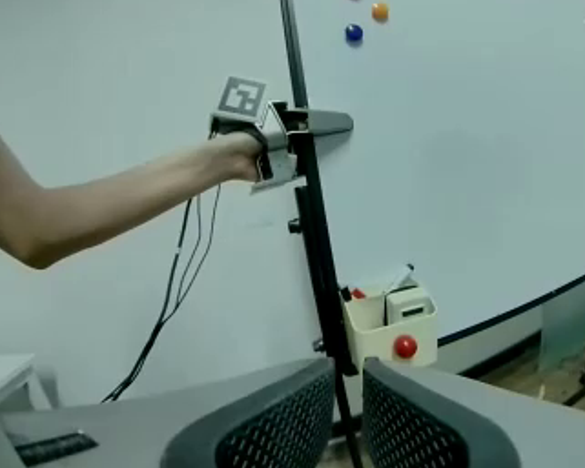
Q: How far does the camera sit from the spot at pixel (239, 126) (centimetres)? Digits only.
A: 34.2
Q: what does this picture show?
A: a person's arm holding a gripper-like device at the edge of a whiteboard, seen from just behind another gripper's dark fingers.
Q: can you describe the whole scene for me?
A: a bare arm reaches in from the left, with the hand holding a grey gripper-like device against the black frame of a whiteboard. a cream bin holding pens and a pale object hangs near the bottom of the board, with a round red magnet on its front, and blue and orange magnets sit higher up. two dark textured gripper fingers poke in from the bottom edge, and cables hang down below the hand.
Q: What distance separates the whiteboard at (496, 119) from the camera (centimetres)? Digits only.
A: 37.8
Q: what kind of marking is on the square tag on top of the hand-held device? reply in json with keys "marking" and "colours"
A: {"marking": "blocky square fiducial-style pattern", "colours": ["dark grey", "white"]}
